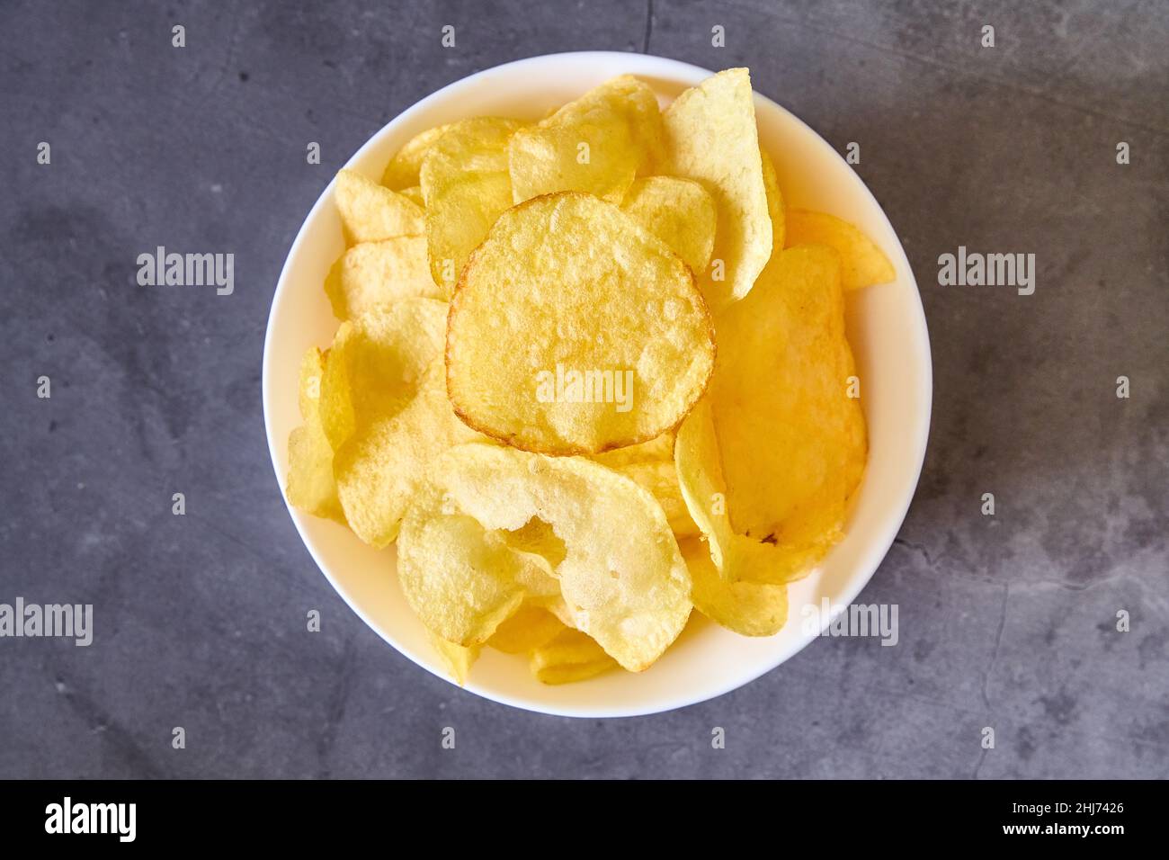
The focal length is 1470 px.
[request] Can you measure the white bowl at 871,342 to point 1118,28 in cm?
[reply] 12.9 cm
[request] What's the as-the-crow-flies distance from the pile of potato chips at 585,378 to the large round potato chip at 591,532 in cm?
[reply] 3.6 cm
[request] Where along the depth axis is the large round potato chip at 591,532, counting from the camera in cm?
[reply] 34.2 cm
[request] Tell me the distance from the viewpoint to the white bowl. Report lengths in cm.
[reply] 35.4 cm
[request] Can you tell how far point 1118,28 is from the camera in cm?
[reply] 40.4 cm
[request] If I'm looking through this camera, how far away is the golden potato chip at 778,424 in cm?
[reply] 34.4 cm
